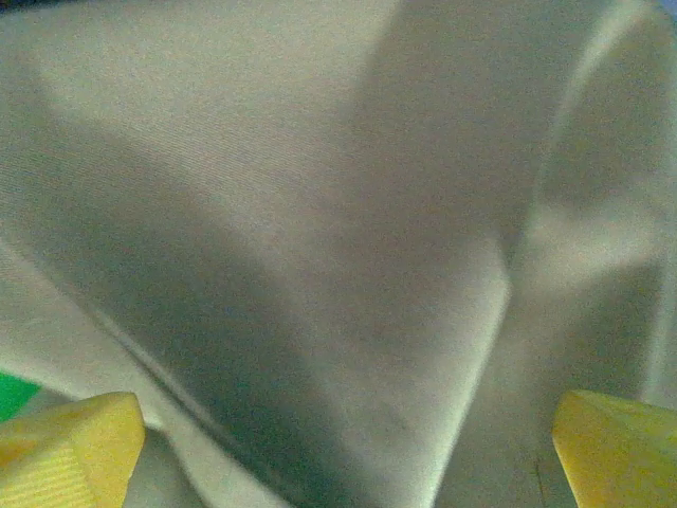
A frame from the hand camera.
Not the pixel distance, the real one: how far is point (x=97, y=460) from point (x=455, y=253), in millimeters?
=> 90 mm or so.
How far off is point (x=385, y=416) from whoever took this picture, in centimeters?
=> About 10.1 cm.
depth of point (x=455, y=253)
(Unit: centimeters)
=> It's roughly 10.5 cm from the lens.
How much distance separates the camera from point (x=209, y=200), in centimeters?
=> Looks like 10.3 cm.
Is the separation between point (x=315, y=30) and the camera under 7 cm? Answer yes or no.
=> no
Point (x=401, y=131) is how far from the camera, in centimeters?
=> The depth is 10.6 cm.
